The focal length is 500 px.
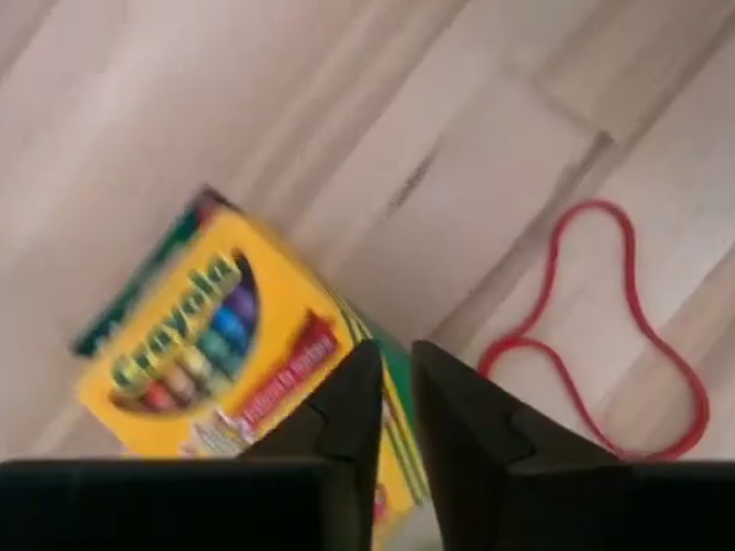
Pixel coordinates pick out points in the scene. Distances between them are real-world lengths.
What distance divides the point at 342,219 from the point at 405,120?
0.04 meters

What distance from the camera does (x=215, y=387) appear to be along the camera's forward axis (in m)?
0.14

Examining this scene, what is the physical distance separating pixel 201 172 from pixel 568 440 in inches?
5.59

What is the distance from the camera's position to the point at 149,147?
0.546 feet

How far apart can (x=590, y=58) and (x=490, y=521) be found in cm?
14.9

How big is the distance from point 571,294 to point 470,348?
0.119 ft

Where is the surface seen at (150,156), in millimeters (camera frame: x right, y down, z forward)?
(-74, -40, 166)

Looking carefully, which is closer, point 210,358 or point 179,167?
point 210,358

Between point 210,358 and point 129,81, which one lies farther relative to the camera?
point 129,81

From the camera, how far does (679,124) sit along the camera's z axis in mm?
157

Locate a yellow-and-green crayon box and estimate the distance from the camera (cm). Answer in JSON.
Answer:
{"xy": [219, 352], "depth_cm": 13.9}

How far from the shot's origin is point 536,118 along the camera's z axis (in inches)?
6.28

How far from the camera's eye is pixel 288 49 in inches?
6.44

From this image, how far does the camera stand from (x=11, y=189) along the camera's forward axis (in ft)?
0.55

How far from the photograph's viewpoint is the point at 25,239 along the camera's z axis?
169 mm

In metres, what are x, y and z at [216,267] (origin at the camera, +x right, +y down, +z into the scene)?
(-0.043, -0.002, 0.140)

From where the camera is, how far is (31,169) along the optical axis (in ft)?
0.55
